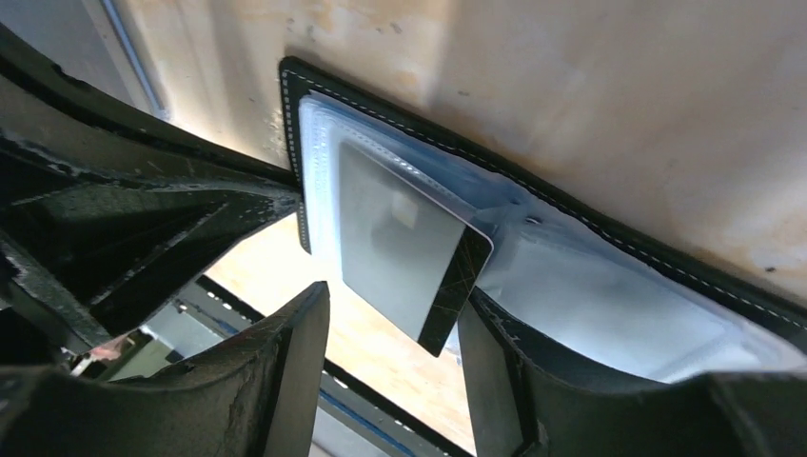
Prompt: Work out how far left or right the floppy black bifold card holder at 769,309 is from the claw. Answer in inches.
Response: right by 3.5

